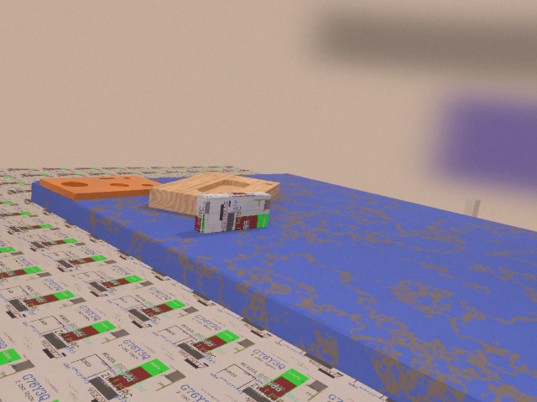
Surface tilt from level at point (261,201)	90°
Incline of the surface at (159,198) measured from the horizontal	90°
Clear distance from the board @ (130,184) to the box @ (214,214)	0.167 m
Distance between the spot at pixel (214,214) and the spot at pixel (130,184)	0.223 m
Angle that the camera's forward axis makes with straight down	79°
